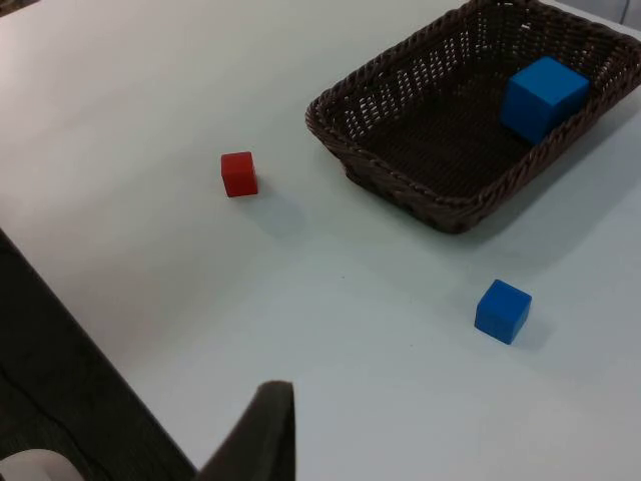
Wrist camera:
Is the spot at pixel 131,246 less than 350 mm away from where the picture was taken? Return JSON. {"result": false}
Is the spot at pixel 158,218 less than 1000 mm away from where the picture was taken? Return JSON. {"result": true}
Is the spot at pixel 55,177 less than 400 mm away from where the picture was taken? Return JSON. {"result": false}
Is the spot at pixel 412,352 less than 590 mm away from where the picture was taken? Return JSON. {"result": true}
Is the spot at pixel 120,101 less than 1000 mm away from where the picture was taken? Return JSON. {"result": true}
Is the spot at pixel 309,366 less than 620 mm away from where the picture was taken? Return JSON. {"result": true}
